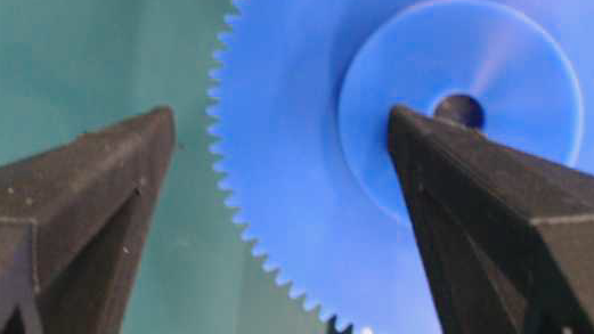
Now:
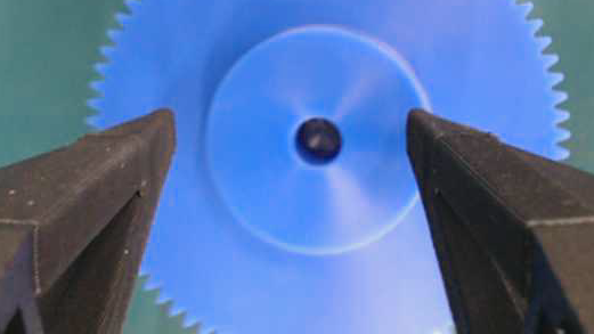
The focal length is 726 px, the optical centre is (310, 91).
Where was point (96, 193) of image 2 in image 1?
on the gripper
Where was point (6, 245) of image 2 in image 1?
on the gripper
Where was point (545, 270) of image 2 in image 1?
on the gripper
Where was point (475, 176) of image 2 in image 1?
on the gripper
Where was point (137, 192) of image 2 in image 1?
on the gripper
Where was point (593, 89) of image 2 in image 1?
out of view
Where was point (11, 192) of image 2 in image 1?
on the gripper
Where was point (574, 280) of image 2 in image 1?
on the gripper
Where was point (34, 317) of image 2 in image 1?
on the gripper
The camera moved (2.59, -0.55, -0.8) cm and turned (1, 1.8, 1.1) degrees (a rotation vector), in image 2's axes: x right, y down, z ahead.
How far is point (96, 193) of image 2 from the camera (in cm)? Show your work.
Match in image 1: it moves with the camera, so can't triangulate
Estimated depth ≈ 11.5 cm
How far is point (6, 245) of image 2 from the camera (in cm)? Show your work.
Match in image 1: it moves with the camera, so can't triangulate
Estimated depth ≈ 9.0 cm
